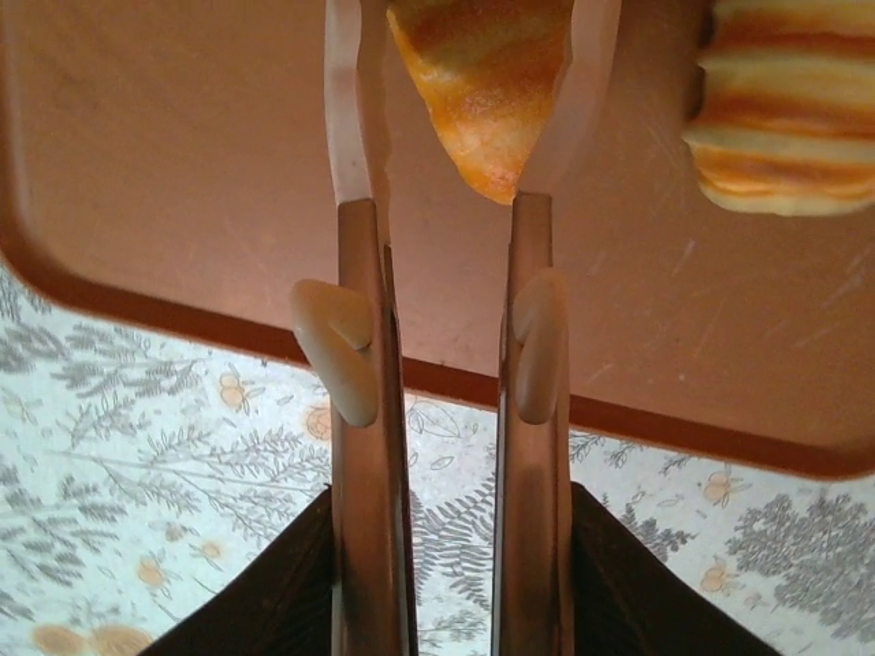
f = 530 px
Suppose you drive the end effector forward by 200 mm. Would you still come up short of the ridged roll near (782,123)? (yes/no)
No.
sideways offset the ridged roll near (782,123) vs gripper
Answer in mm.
94 mm to the right.
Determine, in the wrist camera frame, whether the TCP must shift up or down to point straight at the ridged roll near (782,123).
Up.
